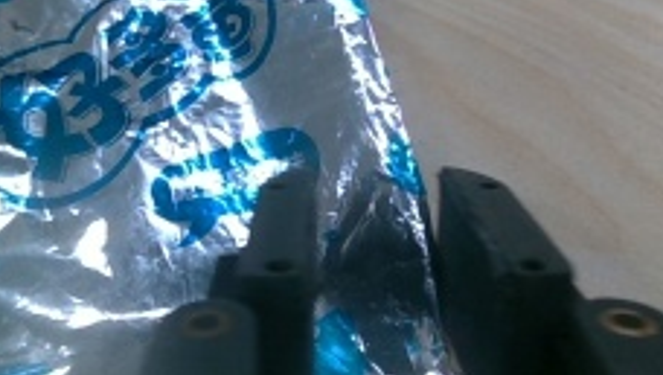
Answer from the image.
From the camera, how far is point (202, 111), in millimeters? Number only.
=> 106
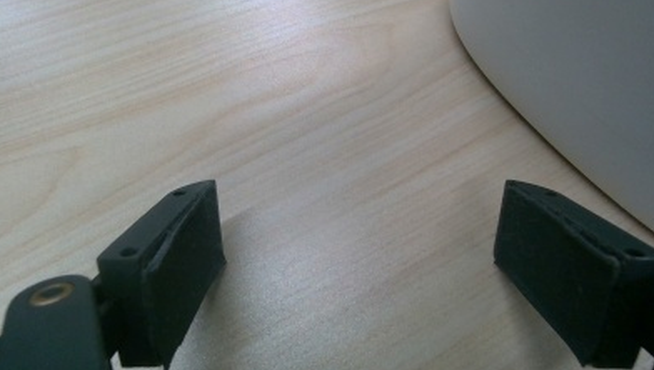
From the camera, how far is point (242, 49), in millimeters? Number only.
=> 148
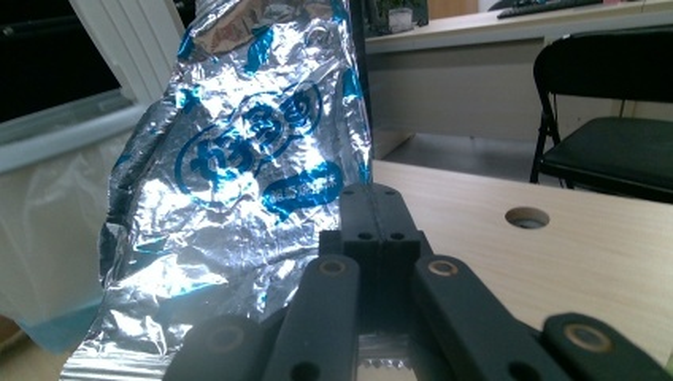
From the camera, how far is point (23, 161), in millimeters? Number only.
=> 173
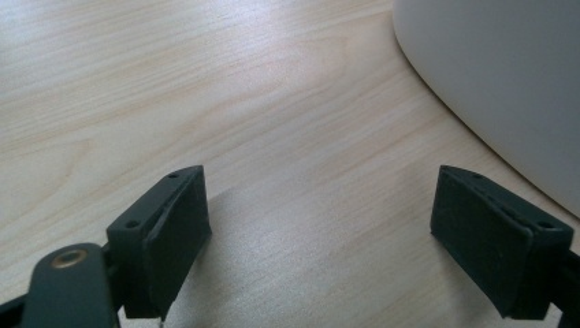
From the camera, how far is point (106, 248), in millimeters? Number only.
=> 63
